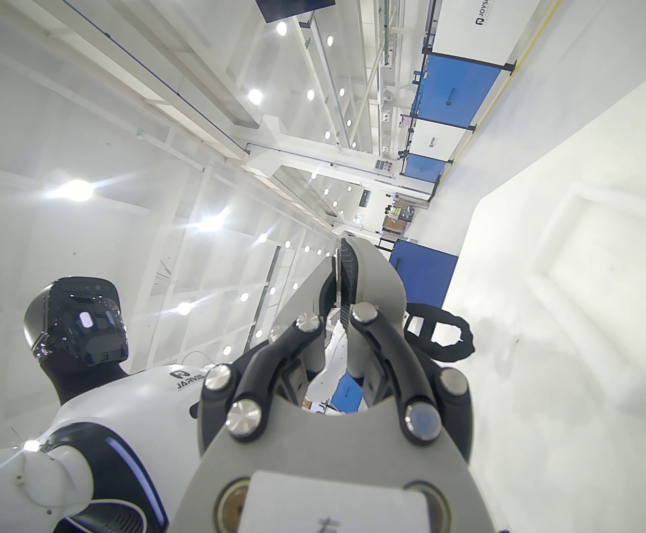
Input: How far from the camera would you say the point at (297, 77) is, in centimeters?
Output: 413.5 cm
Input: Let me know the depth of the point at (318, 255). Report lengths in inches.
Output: 254.2 in
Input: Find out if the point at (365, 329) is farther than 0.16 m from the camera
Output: no
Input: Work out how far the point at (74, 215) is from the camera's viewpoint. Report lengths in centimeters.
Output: 223.7 cm
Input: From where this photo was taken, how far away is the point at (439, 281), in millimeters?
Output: 1404 mm
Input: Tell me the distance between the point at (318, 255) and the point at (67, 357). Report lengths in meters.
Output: 6.034 m
